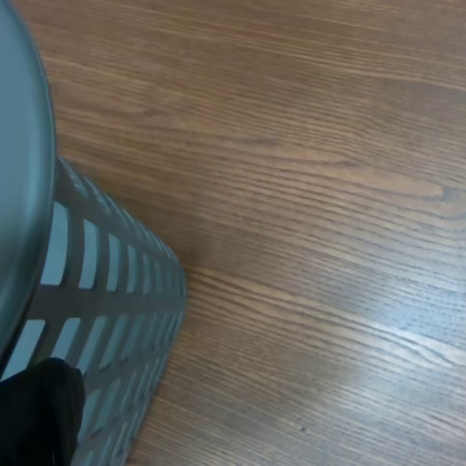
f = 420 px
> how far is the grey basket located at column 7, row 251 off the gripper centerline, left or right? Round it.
Should be 5 centimetres to the left.
